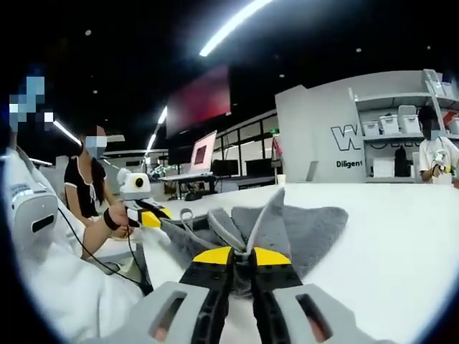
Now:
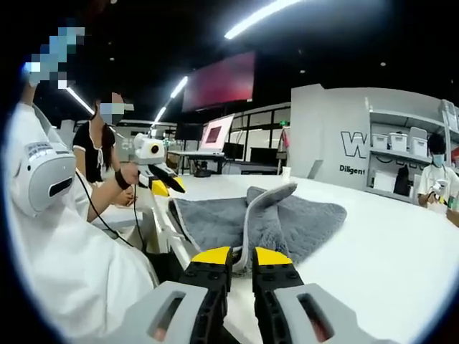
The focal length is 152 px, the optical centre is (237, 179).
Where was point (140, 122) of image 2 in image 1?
[133, 151]
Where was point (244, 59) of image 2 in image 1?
[217, 74]
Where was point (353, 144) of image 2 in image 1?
[346, 137]
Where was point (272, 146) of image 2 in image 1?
[266, 156]
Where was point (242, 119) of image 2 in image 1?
[232, 134]
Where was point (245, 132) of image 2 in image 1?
[237, 146]
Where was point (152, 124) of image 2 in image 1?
[145, 152]
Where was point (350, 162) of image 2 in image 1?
[345, 156]
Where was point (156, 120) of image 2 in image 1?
[148, 147]
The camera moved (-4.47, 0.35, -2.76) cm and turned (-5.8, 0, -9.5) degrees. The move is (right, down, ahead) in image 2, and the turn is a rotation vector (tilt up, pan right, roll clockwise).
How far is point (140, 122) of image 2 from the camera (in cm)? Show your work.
Match in image 1: (133, 151)
Lens distortion: too large to triangulate
Depth by eye ≈ 529.9 cm
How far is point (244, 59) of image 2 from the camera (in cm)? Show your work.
Match in image 1: (217, 74)
Lens distortion: too large to triangulate
Depth by eye ≈ 68.9 cm
